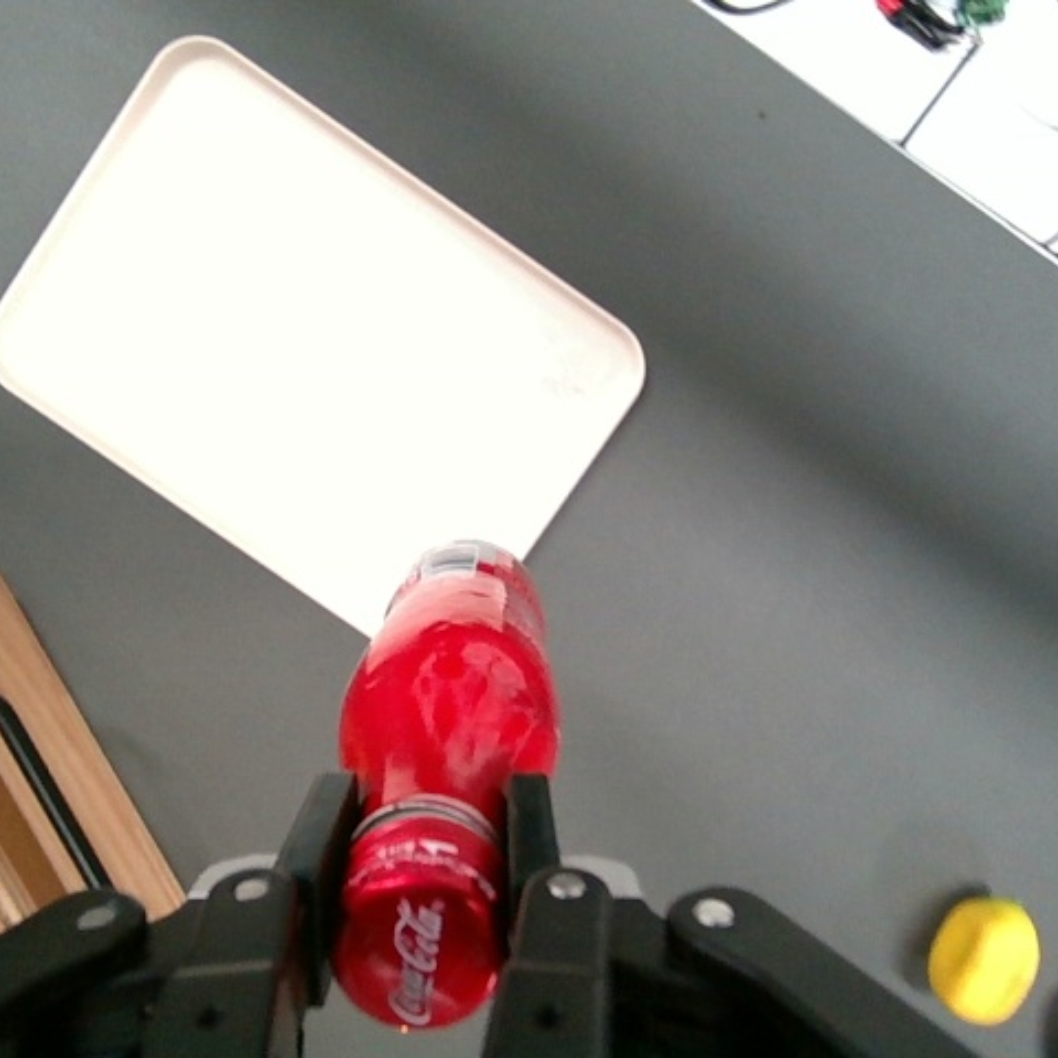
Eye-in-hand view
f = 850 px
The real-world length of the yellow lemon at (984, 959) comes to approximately 8.6 cm.
